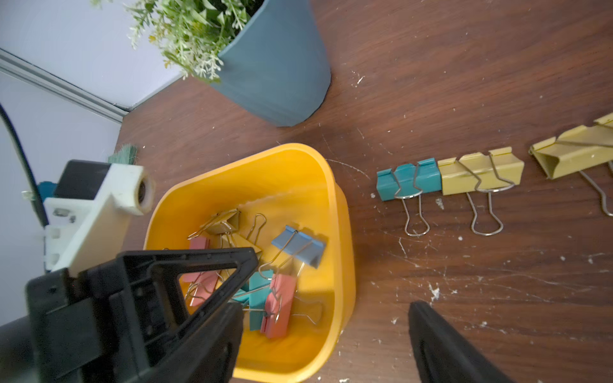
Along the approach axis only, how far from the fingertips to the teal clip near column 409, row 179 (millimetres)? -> 110 mm
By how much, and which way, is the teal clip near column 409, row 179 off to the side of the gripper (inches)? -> 3.1 in right
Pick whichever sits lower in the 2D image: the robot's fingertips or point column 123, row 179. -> the robot's fingertips
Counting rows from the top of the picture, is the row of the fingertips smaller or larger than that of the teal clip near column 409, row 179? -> larger
